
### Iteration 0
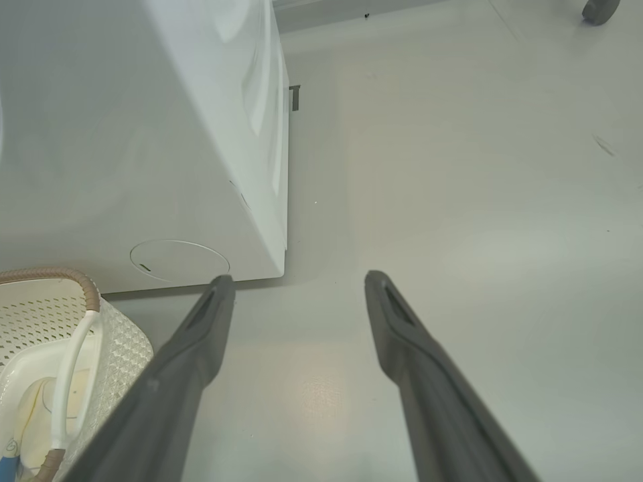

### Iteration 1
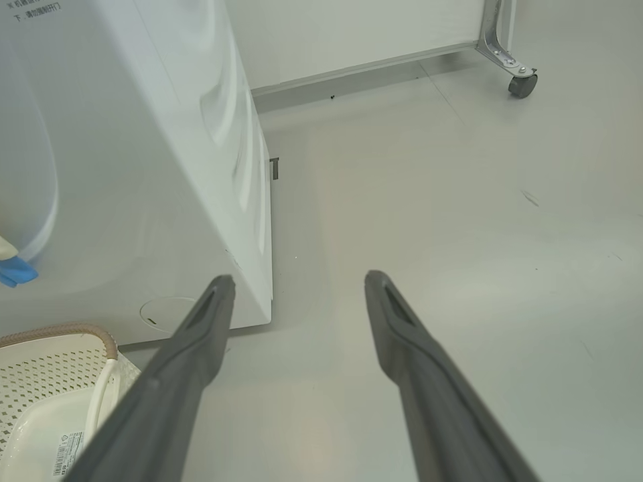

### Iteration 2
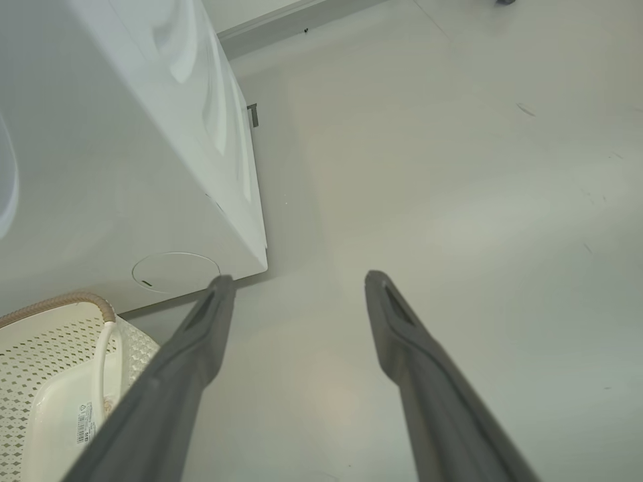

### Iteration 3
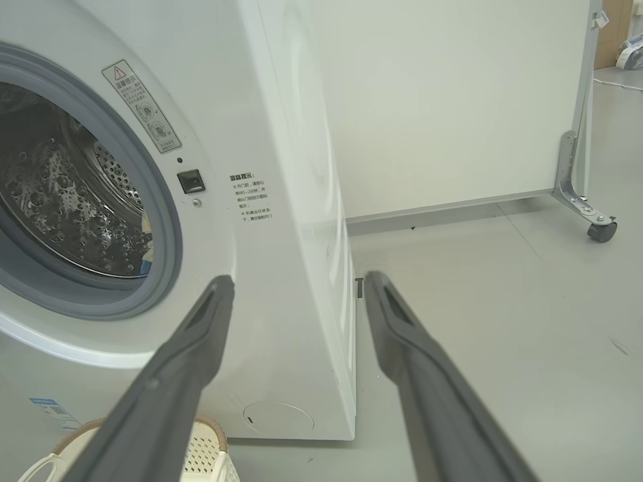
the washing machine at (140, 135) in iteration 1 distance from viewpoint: 226 millimeters
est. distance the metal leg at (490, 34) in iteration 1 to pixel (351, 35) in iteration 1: 370 millimeters
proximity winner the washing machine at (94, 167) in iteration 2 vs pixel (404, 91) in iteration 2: The washing machine at (94, 167) in iteration 2
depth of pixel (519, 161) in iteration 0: 503 millimeters
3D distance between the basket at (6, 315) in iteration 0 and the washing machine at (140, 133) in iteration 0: 360 millimeters
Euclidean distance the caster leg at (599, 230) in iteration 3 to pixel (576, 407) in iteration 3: 508 millimeters
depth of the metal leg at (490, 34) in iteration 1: 845 millimeters
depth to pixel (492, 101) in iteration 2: 599 millimeters
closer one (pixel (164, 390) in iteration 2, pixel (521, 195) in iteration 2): Pixel (164, 390) in iteration 2
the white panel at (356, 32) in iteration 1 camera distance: 769 millimeters
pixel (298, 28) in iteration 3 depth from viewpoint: 383 millimeters
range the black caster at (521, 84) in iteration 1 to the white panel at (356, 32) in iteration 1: 408 millimeters
